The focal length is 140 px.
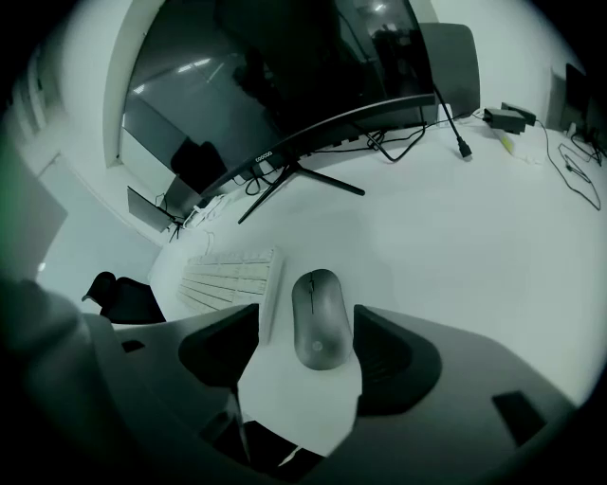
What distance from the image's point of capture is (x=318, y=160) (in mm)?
359

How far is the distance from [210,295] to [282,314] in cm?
16.3

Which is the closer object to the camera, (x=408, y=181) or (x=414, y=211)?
(x=414, y=211)

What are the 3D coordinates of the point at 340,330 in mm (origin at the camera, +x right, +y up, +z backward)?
(34, -87, -121)

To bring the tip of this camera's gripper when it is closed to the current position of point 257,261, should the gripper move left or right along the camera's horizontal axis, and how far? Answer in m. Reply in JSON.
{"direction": "left", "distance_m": 0.063}

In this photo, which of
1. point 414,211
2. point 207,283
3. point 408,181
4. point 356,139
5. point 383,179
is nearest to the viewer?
point 414,211

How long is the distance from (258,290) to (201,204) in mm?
659

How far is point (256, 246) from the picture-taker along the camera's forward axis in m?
0.280

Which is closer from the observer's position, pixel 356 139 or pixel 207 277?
pixel 207 277

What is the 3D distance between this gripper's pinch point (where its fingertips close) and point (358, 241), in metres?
0.120

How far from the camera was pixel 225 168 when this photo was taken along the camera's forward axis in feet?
0.949

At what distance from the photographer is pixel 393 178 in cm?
20.6

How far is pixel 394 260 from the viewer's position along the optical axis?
147mm

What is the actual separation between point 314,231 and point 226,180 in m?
0.272

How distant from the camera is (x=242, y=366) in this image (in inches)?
2.37

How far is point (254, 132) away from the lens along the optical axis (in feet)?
0.684

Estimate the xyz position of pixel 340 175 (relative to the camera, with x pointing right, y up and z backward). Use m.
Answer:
(0.073, 0.131, -0.276)

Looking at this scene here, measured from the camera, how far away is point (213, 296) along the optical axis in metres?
0.227

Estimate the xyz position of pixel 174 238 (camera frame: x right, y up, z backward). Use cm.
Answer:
(-97.5, 0.7, -86.8)

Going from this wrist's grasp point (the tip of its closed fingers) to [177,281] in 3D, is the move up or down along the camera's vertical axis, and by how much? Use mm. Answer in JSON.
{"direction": "down", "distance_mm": 108}

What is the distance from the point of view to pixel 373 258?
0.160m

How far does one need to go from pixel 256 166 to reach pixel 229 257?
1.162ft

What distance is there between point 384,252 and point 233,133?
312 mm

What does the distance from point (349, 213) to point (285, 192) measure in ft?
0.621

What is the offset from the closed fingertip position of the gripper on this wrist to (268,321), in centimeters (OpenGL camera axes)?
(-4.0, -5.5, -6.4)

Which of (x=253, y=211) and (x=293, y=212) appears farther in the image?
(x=253, y=211)

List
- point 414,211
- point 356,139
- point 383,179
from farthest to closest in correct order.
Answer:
point 356,139 → point 383,179 → point 414,211
